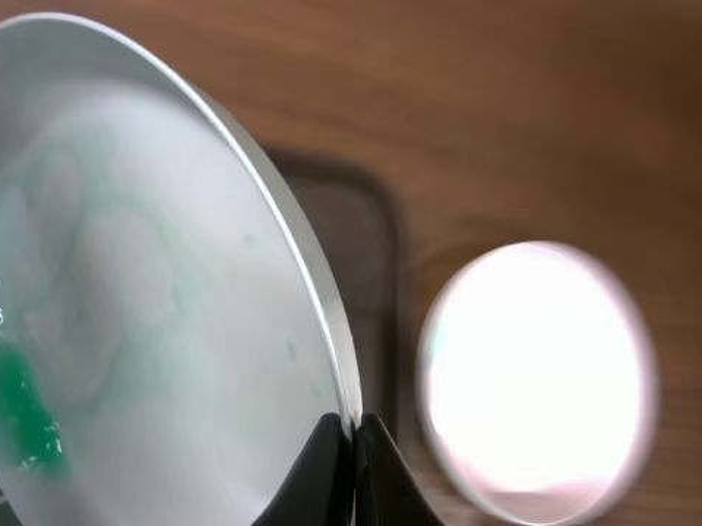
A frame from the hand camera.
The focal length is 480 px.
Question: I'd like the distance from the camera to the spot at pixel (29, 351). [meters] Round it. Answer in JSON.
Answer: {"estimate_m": 0.16}

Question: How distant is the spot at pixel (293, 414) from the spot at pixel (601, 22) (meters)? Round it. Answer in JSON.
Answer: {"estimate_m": 0.50}

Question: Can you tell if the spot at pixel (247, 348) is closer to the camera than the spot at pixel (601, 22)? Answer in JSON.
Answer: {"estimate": true}

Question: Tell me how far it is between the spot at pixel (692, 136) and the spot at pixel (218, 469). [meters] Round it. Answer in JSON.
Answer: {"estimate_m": 0.54}

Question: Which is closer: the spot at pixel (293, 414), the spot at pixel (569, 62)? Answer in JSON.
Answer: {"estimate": "spot at pixel (293, 414)"}

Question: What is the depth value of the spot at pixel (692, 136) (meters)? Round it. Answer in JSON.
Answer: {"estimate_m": 0.47}

